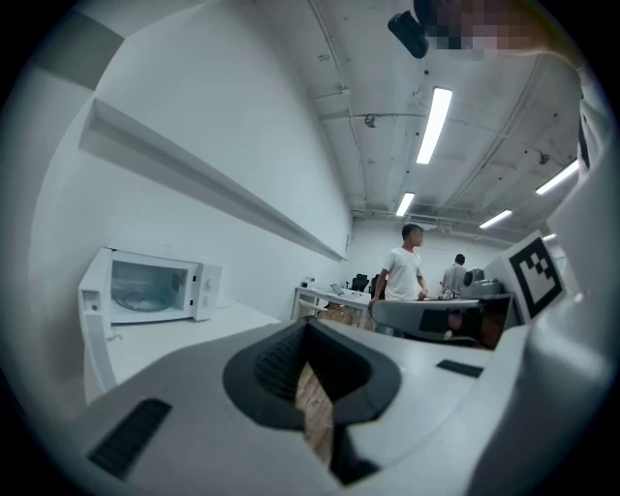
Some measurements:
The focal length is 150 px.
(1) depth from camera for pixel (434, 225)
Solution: 365.6 centimetres
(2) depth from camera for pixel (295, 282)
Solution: 192.6 centimetres
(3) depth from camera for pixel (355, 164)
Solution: 253.1 centimetres
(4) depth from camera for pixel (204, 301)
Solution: 51.0 centimetres
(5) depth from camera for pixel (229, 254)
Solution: 95.4 centimetres
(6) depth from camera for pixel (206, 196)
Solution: 74.4 centimetres
